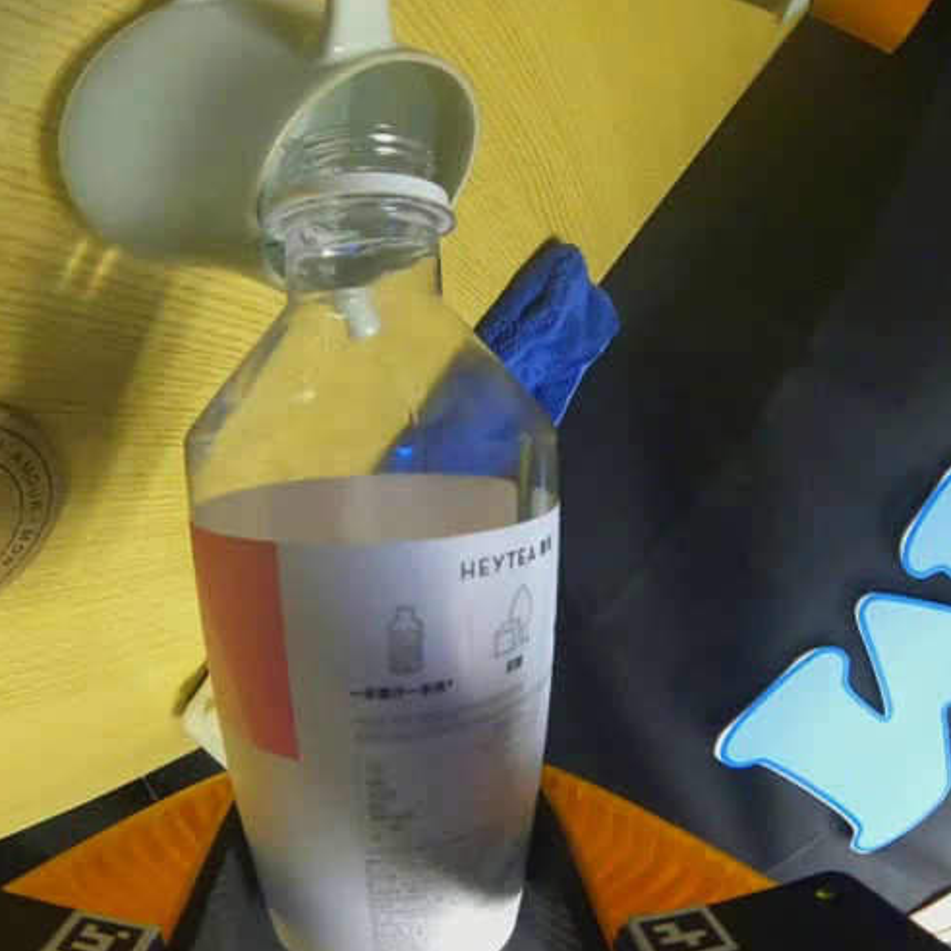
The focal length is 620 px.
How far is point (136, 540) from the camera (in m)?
0.245
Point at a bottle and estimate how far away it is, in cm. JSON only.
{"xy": [368, 449], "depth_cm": 8.0}
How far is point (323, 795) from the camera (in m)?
0.087
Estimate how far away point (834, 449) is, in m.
0.402
